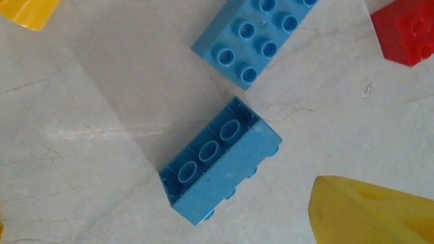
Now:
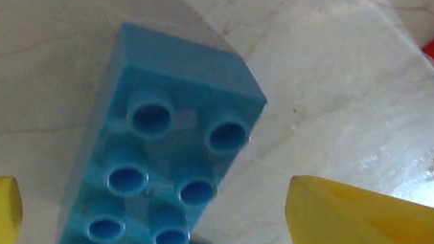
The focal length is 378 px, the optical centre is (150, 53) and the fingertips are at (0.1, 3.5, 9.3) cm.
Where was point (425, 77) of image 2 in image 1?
[369, 31]
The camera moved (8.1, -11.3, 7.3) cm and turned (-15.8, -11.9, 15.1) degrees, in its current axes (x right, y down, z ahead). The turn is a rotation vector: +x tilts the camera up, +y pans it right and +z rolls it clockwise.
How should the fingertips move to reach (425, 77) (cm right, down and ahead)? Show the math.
In image 1: (369, 31)
Lens distortion: small
Corrected for the turn = (369, 31) rotated by (15.8, 11.9, -15.1) degrees = (483, -177)
Parallax in y = -177 − 77 = -254 px
Pixels from centre = -177 − 53 = -230 px
Depth = (focal length × move down − pixels from centre × move ahead) ÷ parallax = (378 × (-11.3) − (-230) × 7.3) ÷ (-254) = (-4271.4 − (-1679)) ÷ (-254) = -2592.4 ÷ (-254) = 10.2 cm
Right of the camera = (x − centre x) × depth ÷ focal length = (425 − 150) × 10.2 ÷ 378 = 7.4 cm
Down from the camera = (y − centre y) × depth ÷ focal length = (77 − 53) × 10.2 ÷ 378 = 0.6 cm
Offset = (right, down, depth) − fingertips = (7.4, 0.6, 10.2) − (0.1, 3.5, 9.3) = (7.3, -2.9, 0.9) cm
Between the fingers? no
